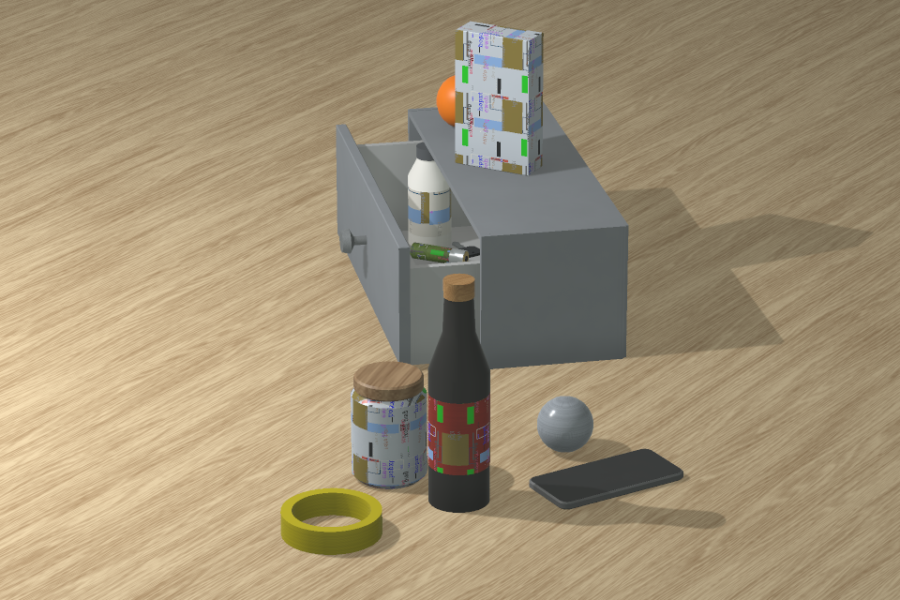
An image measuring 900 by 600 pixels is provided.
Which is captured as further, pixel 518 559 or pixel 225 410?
pixel 225 410

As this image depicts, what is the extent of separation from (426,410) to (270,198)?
820 mm

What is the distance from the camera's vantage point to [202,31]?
15.827 ft

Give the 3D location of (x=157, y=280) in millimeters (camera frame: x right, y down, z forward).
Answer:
(-329, -22, 3972)

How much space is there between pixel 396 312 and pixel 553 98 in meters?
0.900

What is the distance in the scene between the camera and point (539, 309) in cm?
372.1

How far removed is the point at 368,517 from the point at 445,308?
0.211 meters

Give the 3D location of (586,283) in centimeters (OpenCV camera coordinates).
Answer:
(14.4, -1.7, 372.1)

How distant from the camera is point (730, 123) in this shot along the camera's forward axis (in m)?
4.467

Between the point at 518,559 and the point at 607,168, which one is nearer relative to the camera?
the point at 518,559

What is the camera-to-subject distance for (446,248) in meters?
3.985

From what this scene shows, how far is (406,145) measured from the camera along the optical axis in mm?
4051

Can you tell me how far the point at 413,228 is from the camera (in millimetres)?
4032

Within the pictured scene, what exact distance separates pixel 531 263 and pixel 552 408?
236 millimetres

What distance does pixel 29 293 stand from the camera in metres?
3.936

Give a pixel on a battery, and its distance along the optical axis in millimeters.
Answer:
[438, 253], 3985 millimeters

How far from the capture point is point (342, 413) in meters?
3.629

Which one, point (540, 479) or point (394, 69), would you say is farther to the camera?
point (394, 69)
